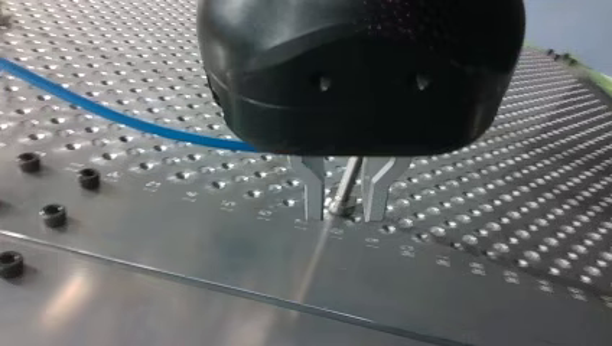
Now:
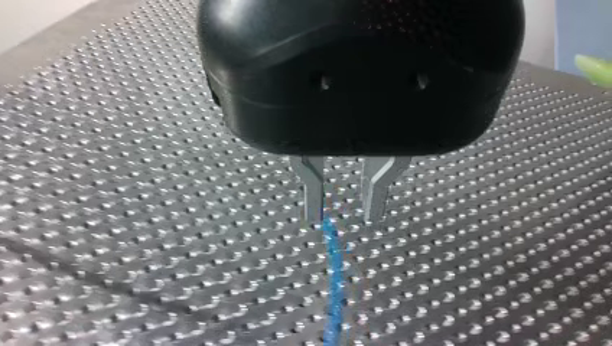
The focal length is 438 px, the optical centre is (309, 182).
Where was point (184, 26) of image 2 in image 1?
out of view
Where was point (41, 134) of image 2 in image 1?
out of view
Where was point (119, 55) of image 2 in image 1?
out of view
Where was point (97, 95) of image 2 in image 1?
out of view
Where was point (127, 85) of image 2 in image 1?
out of view
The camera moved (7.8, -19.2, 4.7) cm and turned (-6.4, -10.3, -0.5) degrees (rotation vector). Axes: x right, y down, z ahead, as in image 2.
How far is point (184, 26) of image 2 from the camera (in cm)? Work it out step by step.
Same point in image 1: out of view, so can't triangulate
Depth ≈ 58.1 cm
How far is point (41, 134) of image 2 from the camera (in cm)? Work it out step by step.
Same point in image 1: out of view, so can't triangulate
Depth ≈ 38.9 cm
